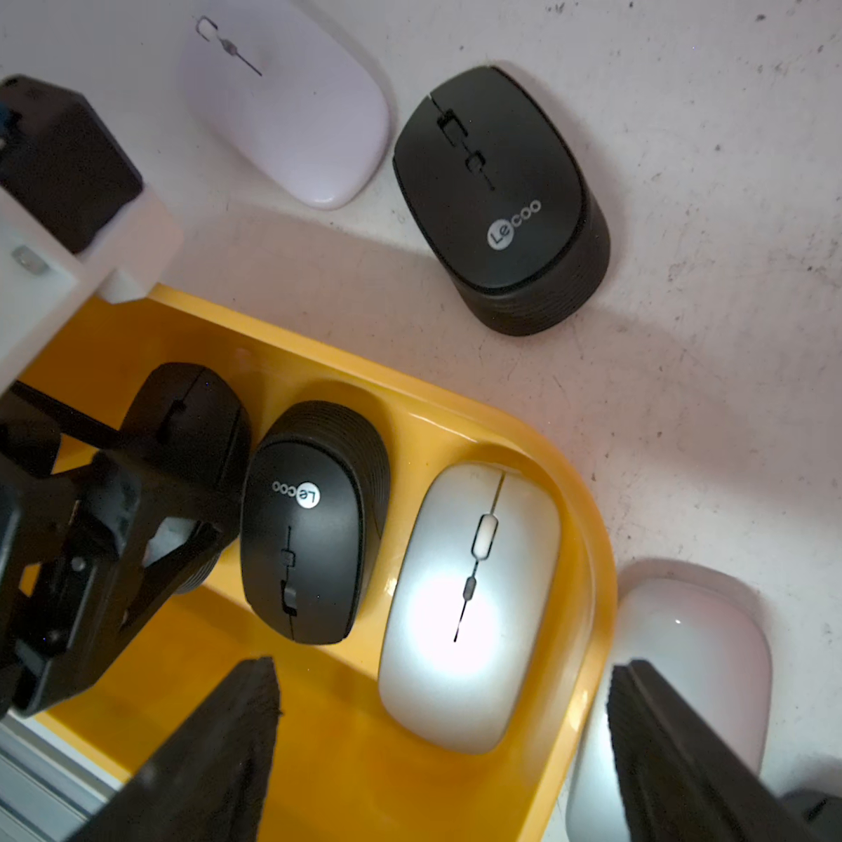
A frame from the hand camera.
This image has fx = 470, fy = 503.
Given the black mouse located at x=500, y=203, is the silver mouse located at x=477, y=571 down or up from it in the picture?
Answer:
Down
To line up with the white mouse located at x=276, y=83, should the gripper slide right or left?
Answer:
Left
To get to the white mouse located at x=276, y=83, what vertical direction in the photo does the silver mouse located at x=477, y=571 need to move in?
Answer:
Up
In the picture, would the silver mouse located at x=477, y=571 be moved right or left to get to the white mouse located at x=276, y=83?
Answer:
Left
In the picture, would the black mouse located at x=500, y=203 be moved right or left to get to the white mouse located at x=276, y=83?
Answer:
Left
